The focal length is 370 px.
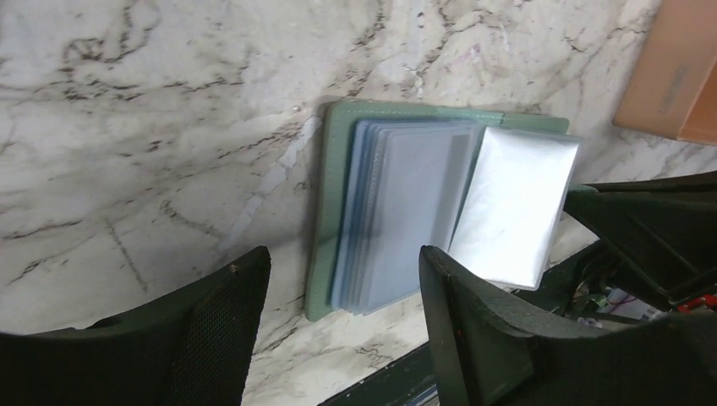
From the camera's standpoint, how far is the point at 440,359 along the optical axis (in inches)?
4.50

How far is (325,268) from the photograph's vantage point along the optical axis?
16.8 centimetres

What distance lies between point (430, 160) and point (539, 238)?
0.306 feet

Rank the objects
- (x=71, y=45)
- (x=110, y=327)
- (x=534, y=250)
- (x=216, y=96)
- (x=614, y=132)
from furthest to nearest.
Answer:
(x=614, y=132) → (x=534, y=250) → (x=216, y=96) → (x=71, y=45) → (x=110, y=327)

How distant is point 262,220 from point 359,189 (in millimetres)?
41

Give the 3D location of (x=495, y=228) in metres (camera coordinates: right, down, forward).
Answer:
(0.074, 0.012, 0.203)

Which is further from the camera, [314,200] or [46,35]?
[314,200]

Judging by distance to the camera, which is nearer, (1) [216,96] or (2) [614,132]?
(1) [216,96]

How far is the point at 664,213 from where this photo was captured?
0.211m

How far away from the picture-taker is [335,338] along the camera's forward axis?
0.203 metres

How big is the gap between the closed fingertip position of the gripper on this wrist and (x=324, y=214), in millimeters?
19

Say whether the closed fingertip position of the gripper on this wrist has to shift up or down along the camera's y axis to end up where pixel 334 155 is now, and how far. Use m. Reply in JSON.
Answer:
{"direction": "up", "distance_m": 0.039}

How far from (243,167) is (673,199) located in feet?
0.758

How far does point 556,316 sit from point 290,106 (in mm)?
105

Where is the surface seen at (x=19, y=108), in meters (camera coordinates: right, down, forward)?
(-0.087, -0.025, 0.092)

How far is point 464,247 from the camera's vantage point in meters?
0.207

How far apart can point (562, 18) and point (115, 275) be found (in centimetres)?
24.0

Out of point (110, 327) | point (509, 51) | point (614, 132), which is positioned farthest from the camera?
point (614, 132)

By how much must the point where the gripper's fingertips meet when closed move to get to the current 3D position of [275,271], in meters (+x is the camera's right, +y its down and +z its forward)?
(-0.030, 0.010, 0.010)

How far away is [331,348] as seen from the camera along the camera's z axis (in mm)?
204

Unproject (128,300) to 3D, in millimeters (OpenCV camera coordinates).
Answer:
(-82, 33, 128)

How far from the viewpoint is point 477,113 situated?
0.609 feet

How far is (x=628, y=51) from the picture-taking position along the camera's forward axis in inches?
9.77

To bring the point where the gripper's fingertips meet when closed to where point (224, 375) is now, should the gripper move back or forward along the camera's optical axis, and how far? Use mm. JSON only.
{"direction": "back", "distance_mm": 51}

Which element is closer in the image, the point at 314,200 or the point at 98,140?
the point at 98,140

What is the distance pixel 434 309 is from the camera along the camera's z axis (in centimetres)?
12.2

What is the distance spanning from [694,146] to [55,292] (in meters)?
0.585
